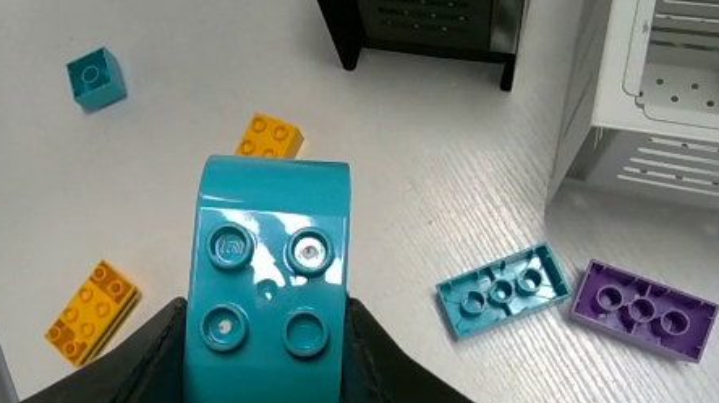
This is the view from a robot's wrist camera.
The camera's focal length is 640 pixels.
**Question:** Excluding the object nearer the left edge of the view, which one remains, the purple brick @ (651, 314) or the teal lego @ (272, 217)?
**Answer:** The purple brick

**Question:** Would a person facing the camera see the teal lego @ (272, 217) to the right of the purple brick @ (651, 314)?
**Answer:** Yes

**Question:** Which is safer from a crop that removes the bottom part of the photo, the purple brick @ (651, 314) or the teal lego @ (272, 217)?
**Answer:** The teal lego

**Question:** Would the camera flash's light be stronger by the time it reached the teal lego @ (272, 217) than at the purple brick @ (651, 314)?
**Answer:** Yes

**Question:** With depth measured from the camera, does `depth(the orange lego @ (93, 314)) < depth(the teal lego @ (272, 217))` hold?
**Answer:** No

